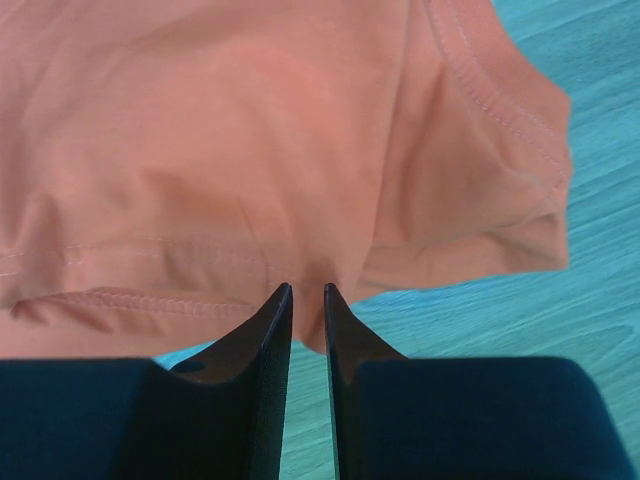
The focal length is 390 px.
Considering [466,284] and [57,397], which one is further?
[466,284]

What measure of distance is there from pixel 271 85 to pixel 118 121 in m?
0.059

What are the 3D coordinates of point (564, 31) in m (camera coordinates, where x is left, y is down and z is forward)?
(-0.107, -0.094, 0.172)

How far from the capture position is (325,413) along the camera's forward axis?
205mm

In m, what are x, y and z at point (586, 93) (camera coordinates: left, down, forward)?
(-0.123, -0.069, 0.180)

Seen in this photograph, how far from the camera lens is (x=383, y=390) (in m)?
0.033

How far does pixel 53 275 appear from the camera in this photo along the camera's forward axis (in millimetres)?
152

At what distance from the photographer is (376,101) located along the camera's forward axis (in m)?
0.153

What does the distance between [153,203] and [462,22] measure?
0.480 ft

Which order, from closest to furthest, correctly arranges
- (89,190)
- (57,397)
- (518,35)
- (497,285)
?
(57,397), (89,190), (518,35), (497,285)

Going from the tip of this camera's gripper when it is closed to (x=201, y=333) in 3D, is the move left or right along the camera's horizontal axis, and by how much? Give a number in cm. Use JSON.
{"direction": "left", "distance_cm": 4.9}

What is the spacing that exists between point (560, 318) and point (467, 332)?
0.053 m

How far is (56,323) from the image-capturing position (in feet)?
0.526

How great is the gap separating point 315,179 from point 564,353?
0.558 feet

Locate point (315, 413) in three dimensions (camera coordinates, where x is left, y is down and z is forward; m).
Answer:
(0.004, 0.089, 0.204)

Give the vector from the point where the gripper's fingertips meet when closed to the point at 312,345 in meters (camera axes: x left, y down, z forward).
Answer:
(-0.001, 0.030, 0.038)

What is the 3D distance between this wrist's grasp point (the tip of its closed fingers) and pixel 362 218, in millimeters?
40

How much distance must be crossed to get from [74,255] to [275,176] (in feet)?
0.282

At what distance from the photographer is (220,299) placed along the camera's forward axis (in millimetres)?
174

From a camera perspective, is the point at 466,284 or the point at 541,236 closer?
the point at 541,236

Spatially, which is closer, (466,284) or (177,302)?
(177,302)

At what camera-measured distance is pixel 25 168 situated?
0.143 m

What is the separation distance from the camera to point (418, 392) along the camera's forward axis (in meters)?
0.033

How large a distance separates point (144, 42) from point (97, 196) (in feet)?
0.197

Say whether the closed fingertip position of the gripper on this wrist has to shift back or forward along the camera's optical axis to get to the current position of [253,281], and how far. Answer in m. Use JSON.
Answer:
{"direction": "forward", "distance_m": 0.021}

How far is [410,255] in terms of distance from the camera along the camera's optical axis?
6.85 inches

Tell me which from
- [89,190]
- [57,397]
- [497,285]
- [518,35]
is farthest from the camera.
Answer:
[497,285]
